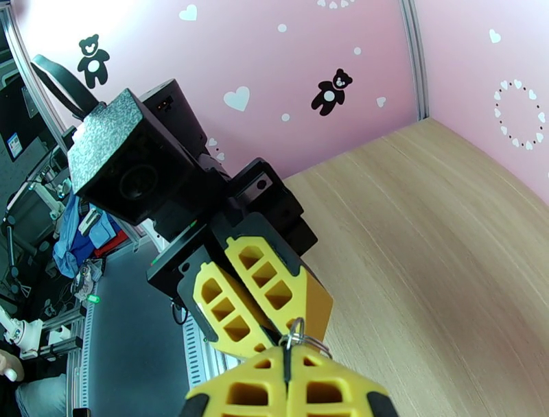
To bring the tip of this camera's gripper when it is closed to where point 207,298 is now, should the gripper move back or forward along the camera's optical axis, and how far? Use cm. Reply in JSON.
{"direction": "forward", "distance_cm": 4.5}

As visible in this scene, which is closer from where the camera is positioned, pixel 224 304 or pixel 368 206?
pixel 224 304

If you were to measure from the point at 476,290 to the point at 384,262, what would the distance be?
0.190 metres

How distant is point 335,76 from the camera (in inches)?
28.28

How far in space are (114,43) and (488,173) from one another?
0.968m

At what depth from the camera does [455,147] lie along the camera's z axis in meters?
0.675

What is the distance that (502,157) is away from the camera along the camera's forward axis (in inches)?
22.66

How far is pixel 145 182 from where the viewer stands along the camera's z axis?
11.6cm

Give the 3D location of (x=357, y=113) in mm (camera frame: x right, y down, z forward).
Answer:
(215, -308, 805)

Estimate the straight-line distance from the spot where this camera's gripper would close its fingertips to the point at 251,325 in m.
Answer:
0.034

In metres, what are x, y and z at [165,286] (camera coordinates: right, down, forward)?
(-0.071, 0.041, 0.158)

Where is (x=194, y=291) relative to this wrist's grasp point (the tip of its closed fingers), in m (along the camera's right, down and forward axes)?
(-0.048, -0.012, 0.046)

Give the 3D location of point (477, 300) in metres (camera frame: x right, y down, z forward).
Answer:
(0.329, 0.142, 0.396)

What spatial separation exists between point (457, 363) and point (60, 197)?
1.446 m

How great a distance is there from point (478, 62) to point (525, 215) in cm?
39.0

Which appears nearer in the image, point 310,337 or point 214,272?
point 310,337

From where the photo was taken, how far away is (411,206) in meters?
0.589

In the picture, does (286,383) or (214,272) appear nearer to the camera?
(286,383)

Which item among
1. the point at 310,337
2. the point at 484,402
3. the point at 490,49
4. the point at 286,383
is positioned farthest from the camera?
the point at 490,49

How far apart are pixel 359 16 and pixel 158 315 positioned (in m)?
0.916

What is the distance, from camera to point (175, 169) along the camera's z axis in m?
0.124

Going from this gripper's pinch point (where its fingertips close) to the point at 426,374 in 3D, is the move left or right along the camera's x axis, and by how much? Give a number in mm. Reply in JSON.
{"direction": "right", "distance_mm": 212}

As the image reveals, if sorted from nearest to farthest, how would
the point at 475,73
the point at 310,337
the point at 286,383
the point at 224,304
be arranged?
1. the point at 286,383
2. the point at 310,337
3. the point at 224,304
4. the point at 475,73

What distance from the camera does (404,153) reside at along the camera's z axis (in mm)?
717

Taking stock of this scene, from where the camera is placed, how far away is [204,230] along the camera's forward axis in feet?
0.512

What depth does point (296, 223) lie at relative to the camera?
0.604 feet

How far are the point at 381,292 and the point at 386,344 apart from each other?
10.0cm
